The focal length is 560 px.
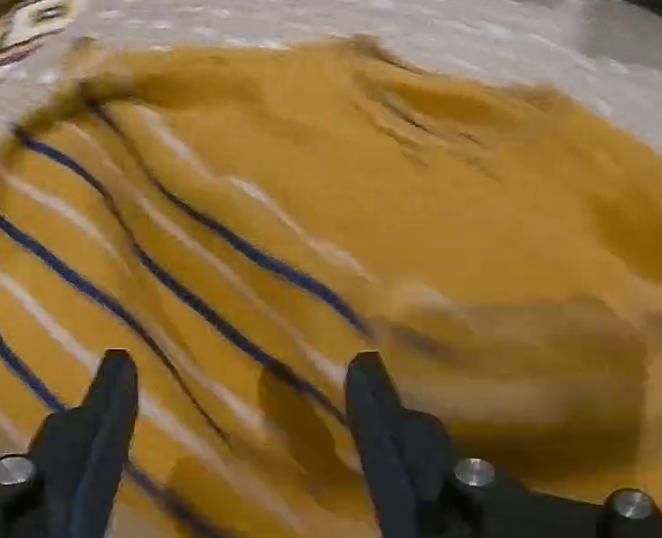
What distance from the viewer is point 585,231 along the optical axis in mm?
239

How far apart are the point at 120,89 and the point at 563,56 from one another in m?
0.308

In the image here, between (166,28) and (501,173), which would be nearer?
(501,173)

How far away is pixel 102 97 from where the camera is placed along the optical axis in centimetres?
26.2

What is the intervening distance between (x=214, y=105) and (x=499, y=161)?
5.93 inches

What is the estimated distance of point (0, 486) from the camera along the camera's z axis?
6.7cm

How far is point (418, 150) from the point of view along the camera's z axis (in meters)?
0.284

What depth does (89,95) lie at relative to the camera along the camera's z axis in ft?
0.857

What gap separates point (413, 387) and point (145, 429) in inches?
3.49

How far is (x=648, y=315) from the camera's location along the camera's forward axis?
203 mm

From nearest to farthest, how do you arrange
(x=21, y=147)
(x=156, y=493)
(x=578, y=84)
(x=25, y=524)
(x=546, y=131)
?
(x=25, y=524) → (x=156, y=493) → (x=21, y=147) → (x=546, y=131) → (x=578, y=84)

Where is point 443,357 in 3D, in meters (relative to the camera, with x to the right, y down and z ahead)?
(0.038, 0.029, 0.181)

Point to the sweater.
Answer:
(339, 230)

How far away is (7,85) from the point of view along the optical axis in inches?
13.47

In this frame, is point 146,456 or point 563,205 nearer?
point 146,456

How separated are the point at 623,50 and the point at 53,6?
496 mm

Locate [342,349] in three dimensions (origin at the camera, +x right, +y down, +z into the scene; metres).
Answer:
(0.004, 0.026, 0.179)

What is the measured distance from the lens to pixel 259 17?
39.0 cm
